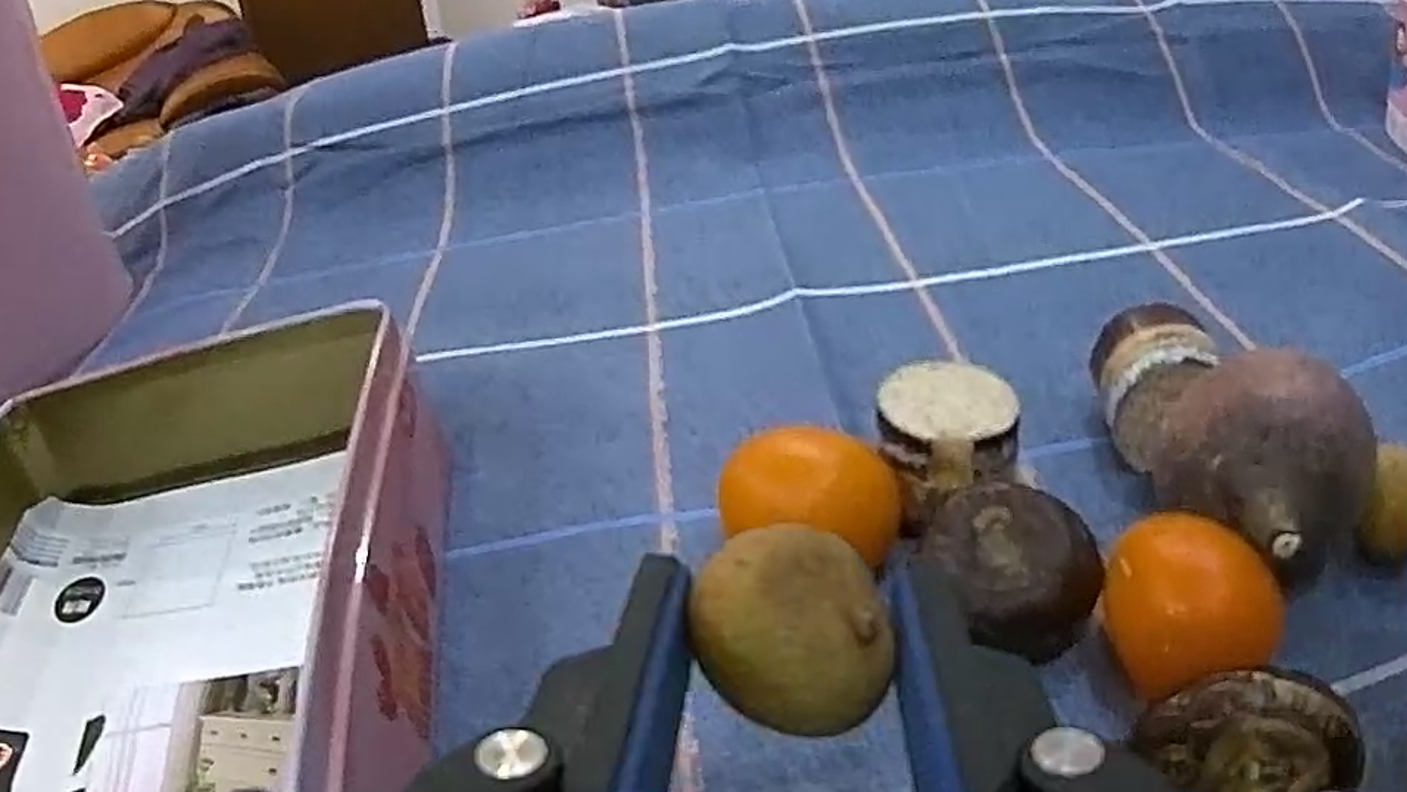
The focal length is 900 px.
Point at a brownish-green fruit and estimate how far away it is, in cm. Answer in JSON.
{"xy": [794, 635], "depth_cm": 10.2}
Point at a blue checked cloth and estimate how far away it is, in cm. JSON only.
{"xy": [654, 236], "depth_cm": 34.4}
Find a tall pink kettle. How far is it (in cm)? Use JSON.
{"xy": [16, 270], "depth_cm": 29.1}
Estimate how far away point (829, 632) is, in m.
0.103
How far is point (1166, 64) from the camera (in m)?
0.409
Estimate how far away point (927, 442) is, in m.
0.188
